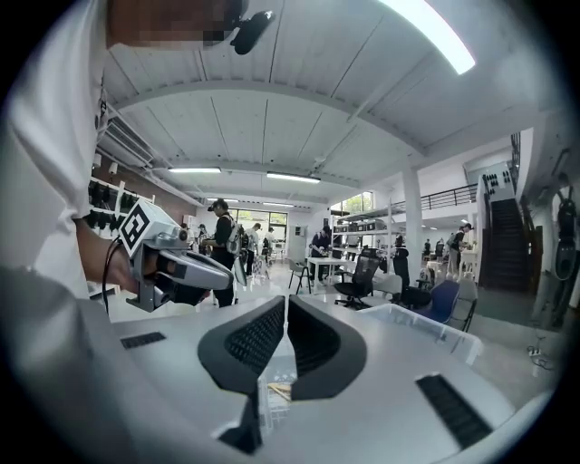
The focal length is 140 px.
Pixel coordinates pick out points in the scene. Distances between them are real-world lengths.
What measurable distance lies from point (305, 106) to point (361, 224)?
244.1 centimetres

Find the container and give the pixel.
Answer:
(426, 324)

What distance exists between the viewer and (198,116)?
140.7 centimetres

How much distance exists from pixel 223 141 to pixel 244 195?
2.330m

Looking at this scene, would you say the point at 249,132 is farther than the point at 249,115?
Yes

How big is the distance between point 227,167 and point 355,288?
3.525 metres

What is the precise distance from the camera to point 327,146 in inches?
86.36

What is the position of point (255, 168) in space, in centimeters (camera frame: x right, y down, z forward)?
(-79.8, -141.4, 288.1)

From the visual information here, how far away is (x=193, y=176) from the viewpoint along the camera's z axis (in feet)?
10.985

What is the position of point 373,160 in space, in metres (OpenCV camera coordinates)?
(1.704, -1.435, 2.381)

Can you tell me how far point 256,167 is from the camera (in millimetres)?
2890

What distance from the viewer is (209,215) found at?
4.526m

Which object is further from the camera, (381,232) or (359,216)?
(359,216)

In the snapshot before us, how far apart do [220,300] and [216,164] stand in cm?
277.6

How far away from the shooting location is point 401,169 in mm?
2093

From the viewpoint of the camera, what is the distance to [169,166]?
246.3cm

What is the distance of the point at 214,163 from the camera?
269.7cm
